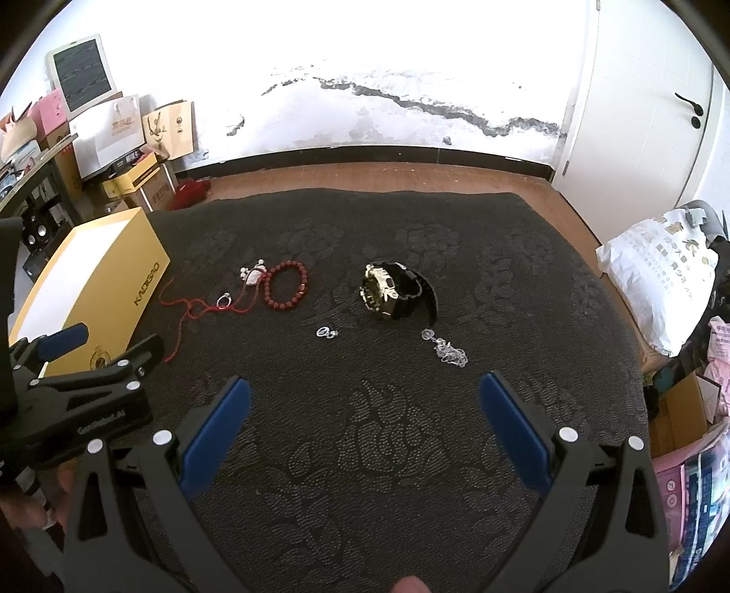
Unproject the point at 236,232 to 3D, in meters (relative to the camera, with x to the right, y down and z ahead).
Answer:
(-0.199, -0.102, 0.390)

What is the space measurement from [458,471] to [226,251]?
1.278ft

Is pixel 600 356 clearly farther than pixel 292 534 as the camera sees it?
Yes

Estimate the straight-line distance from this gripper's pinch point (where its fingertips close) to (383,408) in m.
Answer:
0.12

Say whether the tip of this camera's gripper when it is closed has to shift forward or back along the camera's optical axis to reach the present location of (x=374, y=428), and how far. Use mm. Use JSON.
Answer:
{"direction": "forward", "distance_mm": 91}

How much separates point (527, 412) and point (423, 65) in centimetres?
156.4

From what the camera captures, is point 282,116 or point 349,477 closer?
point 349,477

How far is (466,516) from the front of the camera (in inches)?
6.53

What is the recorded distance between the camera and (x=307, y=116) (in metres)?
1.25

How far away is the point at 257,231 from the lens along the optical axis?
390 millimetres

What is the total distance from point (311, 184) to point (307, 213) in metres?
1.04

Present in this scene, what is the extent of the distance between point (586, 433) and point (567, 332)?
0.414 feet

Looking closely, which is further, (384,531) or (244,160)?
(244,160)

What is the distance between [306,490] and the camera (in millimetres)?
185

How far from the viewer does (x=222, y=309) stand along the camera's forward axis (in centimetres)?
30.0

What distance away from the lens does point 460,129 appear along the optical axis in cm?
130.0

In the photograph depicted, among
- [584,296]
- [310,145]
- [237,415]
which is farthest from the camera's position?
[310,145]

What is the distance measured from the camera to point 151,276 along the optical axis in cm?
31.0

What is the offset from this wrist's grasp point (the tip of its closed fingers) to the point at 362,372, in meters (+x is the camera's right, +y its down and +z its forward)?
(-0.004, 0.031, 0.125)

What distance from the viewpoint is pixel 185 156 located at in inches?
52.14

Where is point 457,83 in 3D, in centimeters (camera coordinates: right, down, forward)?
(47.9, -113.5, 108.9)

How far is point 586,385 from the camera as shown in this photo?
22.9cm

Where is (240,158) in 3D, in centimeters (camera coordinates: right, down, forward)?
(-75.0, -84.3, 140.0)

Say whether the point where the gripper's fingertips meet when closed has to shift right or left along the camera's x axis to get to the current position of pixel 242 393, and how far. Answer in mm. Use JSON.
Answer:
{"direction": "left", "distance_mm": 51}

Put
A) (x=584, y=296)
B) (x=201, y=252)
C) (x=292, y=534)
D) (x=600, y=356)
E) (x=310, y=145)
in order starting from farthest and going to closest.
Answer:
(x=310, y=145)
(x=201, y=252)
(x=584, y=296)
(x=600, y=356)
(x=292, y=534)

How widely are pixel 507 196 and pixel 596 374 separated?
361 mm

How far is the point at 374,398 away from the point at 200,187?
5.153ft
